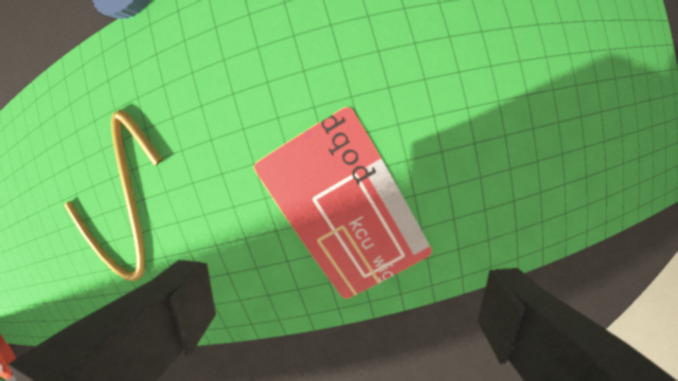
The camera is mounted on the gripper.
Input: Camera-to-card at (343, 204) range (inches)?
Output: 6.1 inches
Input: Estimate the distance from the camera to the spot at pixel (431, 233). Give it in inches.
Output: 6.3 inches
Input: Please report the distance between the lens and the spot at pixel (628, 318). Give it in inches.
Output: 12.3 inches
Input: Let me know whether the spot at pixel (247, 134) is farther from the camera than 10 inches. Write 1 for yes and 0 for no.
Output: 0
